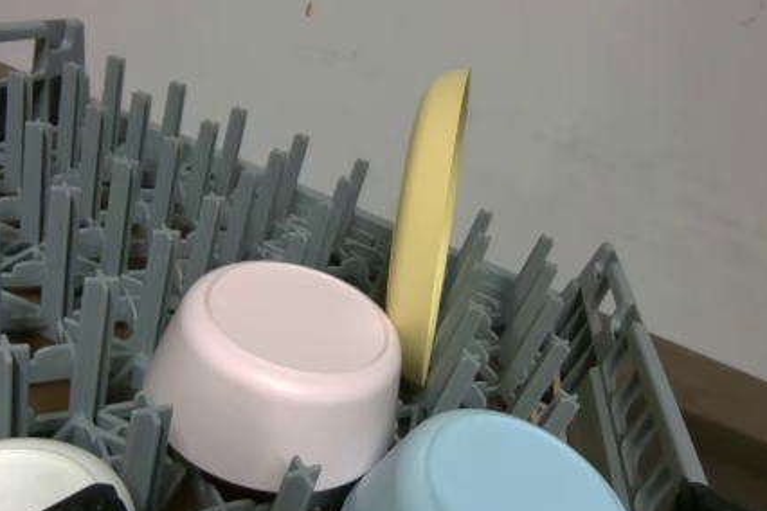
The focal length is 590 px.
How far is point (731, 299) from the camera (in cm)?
59.4
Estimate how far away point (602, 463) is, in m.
0.33
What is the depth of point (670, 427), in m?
0.28
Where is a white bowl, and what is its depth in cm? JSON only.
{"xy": [274, 375], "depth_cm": 22.2}
